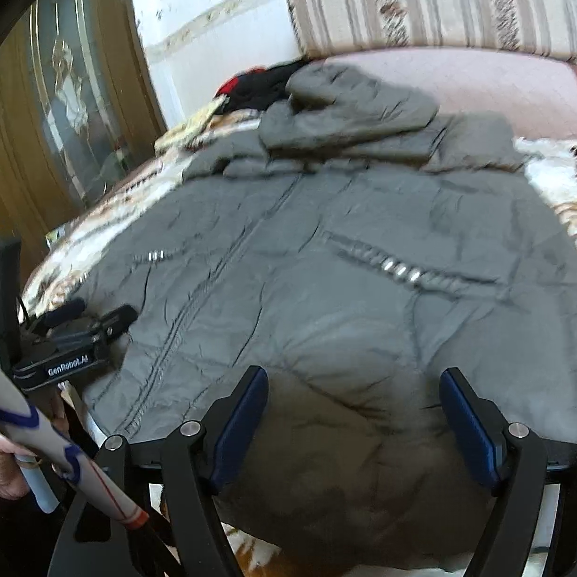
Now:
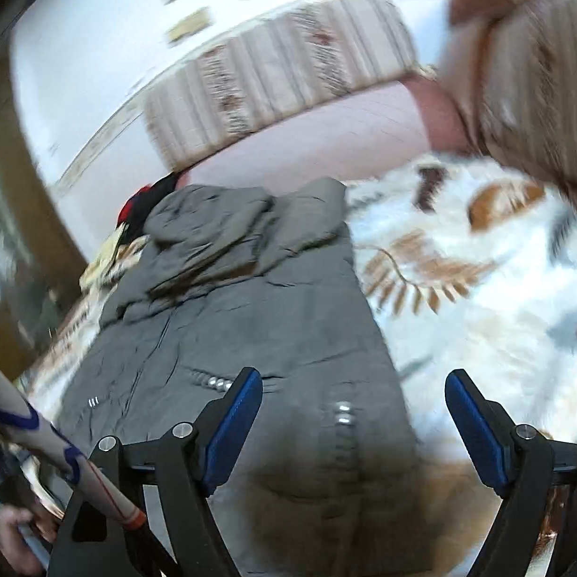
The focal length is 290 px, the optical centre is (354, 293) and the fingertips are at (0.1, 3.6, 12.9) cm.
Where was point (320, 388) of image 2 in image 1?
[560, 313]
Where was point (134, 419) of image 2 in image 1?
[234, 286]
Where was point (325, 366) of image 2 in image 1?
[557, 290]
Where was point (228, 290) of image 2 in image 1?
[389, 175]
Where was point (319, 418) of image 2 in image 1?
[568, 345]
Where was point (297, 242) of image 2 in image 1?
[482, 157]
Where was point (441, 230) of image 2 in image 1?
out of view
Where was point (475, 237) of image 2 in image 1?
out of view
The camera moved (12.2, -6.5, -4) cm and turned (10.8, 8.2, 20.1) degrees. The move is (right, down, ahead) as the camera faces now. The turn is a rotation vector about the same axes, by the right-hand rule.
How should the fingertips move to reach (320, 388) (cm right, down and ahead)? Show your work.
Match in image 1: (560, 313)
Lens distortion: too large to triangulate
Estimated depth ≈ 19.5 cm
Right of the camera ≈ -2.4 cm
Down from the camera ≈ 6.7 cm
From the fingertips = (right, down, depth) − fingertips = (-2.4, 6.7, 19.5) − (0.1, 3.6, 12.9) = (-2.5, 3.1, 6.6) cm
Between the fingers? no
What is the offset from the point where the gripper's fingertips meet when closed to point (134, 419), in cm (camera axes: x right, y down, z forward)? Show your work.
Match in image 1: (234, 286)
Lens distortion: too large to triangulate
Estimated depth ≈ 20.9 cm
Right of the camera ≈ -22.4 cm
Down from the camera ≈ 12.8 cm
From the fingertips = (right, down, depth) − fingertips = (-22.4, 12.8, 20.9) − (0.1, 3.6, 12.9) = (-22.5, 9.2, 8.0) cm
Between the fingers? no
